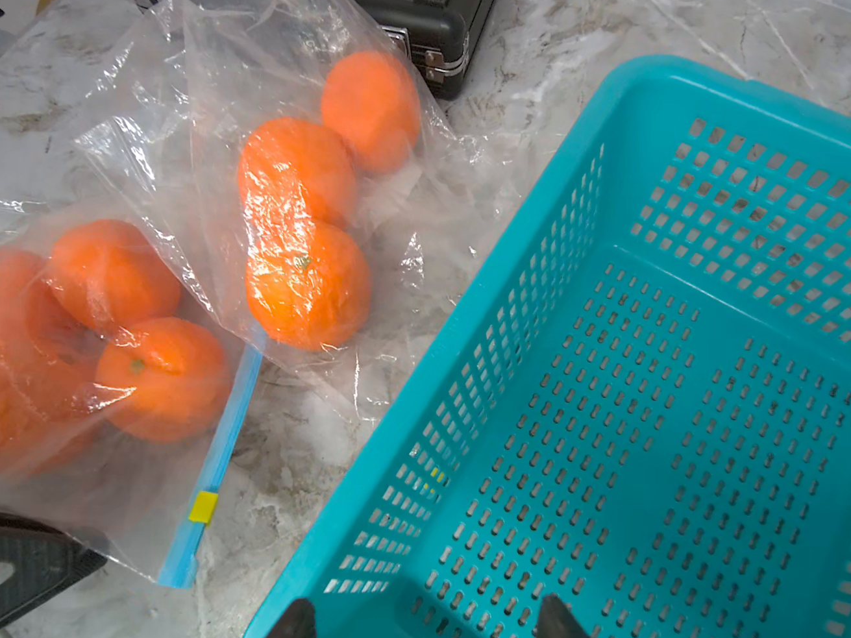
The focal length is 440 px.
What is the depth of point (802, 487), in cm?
25.9
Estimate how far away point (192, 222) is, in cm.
26.1
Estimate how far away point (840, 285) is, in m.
0.249
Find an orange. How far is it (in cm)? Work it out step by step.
Pixel: (372, 111)
Edges: (341, 137), (412, 79)
Size in pixels = sqrt((412 - 341)**2 + (137 - 79)**2) = 92 px
True size ~ 6.4 cm
Distance = focal length * true size / size in pixels = 440 * 6.4 / 92 = 30.6 cm
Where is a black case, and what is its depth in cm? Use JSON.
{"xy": [433, 19], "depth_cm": 31.2}
